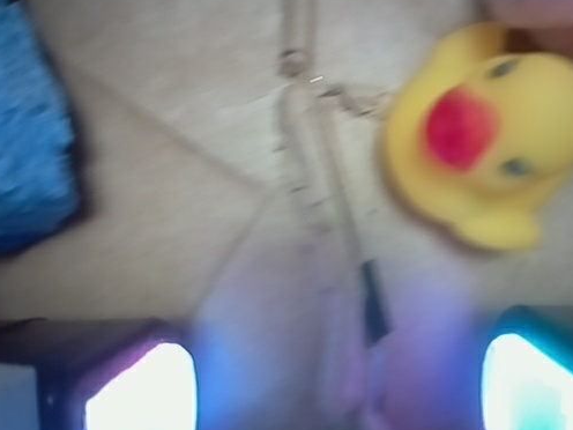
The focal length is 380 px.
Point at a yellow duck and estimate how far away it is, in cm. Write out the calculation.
Position in the image: (490, 127)
Edge pixels: (438, 221), (531, 53)
Apparent size = sqrt((531 - 438)^2 + (221 - 53)^2) = 192 px
Actual size ≈ 2.8 cm
Depth = focal length * actual size / apparent size = 380 * 2.8 / 192 = 5.5 cm
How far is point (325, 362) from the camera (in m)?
0.064
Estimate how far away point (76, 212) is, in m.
0.062
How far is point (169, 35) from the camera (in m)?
0.064
